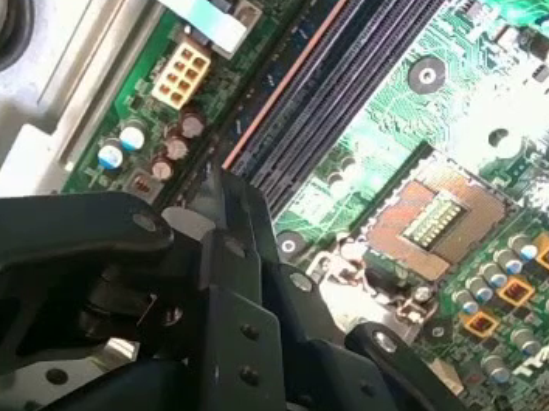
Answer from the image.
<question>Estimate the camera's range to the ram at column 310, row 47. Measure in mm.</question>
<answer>Somewhere near 160 mm.</answer>
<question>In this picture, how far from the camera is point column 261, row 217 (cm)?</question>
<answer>14.3 cm from the camera.</answer>
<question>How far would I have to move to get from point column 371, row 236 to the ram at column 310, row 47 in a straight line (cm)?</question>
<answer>About 8.8 cm.</answer>
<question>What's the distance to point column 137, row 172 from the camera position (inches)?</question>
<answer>Roughly 7.8 in from the viewpoint.</answer>
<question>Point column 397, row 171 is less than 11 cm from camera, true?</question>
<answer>No.</answer>
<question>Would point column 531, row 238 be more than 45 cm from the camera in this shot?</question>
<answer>No.</answer>
